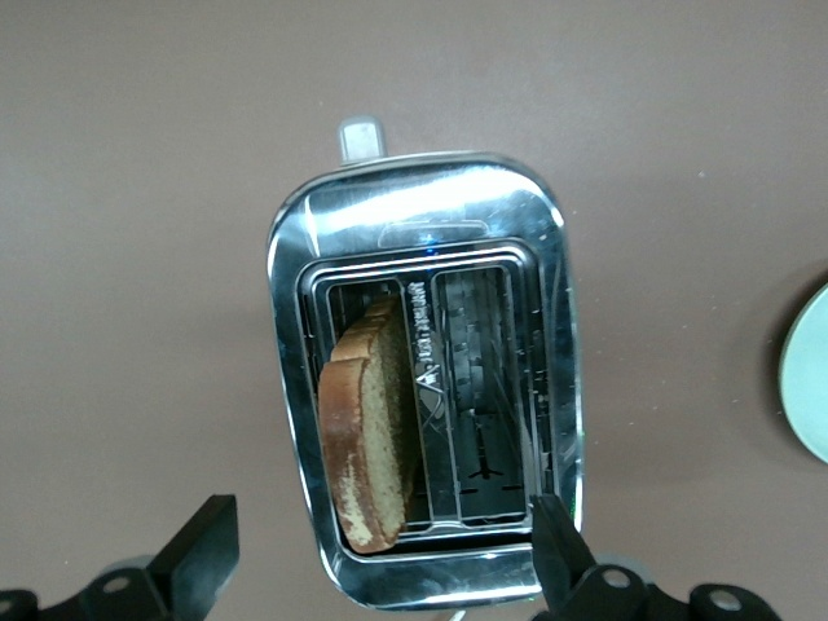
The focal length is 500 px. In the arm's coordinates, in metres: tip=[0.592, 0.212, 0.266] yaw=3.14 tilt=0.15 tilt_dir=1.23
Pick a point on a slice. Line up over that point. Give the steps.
Slice: pixel (366, 391)
Spot straight below the gripper: (408, 386)
Offset right in the picture ≈ -0.017 m
Offset up in the picture ≈ 0.013 m
Picture right, in the arm's axes = (cos(yaw), sin(yaw)) = (cos(3.14), sin(3.14)) = (-1.000, 0.002)
Picture up, in the arm's axes = (-sin(yaw), cos(yaw)) = (-0.002, -1.000)
Move = offset right · picture right + offset up · picture up = -0.017 · (-1.000, 0.002) + 0.013 · (-0.002, -1.000) = (0.017, -0.013) m
Target = tip + move = (0.592, 0.212) + (0.017, -0.013) = (0.609, 0.199) m
Distance to move = √(0.017² + (-0.013)²) = 0.021 m
Lined up before moving (within 0.02 m)? 0.021 ≥ 0.02, so no
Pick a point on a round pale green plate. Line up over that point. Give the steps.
Round pale green plate: pixel (804, 368)
Spot straight below the gripper: (408, 386)
Offset right in the picture ≈ 0.322 m
Offset up in the picture ≈ -0.046 m (measured parallel to the ground, though from here the point appears above the landing spot)
Picture right, in the arm's axes = (cos(yaw), sin(yaw)) = (cos(3.14), sin(3.14)) = (-1.000, 0.002)
Picture up, in the arm's axes = (-sin(yaw), cos(yaw)) = (-0.002, -1.000)
Move = offset right · picture right + offset up · picture up = 0.322 · (-1.000, 0.002) + (-0.046) · (-0.002, -1.000) = (-0.322, 0.047) m
Target = tip + move = (0.592, 0.212) + (-0.322, 0.047) = (0.270, 0.259) m
Distance to move = √((-0.322)² + 0.047²) = 0.325 m
Lined up before moving (within 0.02 m)? 0.325 ≥ 0.02, so no
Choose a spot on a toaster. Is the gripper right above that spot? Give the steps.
Toaster: pixel (456, 233)
Spot straight below the gripper: (408, 386)
Offset right in the picture ≈ 0.025 m
Offset up in the picture ≈ 0.082 m
Picture right, in the arm's axes = (cos(yaw), sin(yaw)) = (cos(3.14), sin(3.14)) = (-1.000, 0.002)
Picture up, in the arm's axes = (-sin(yaw), cos(yaw)) = (-0.002, -1.000)
Move = offset right · picture right + offset up · picture up = 0.025 · (-1.000, 0.002) + 0.082 · (-0.002, -1.000) = (-0.025, -0.082) m
Target = tip + move = (0.592, 0.212) + (-0.025, -0.082) = (0.567, 0.130) m
Distance to move = √((-0.025)² + (-0.082)²) = 0.086 m
Lined up (within 0.02 m)? 0.086 ≥ 0.02, so no
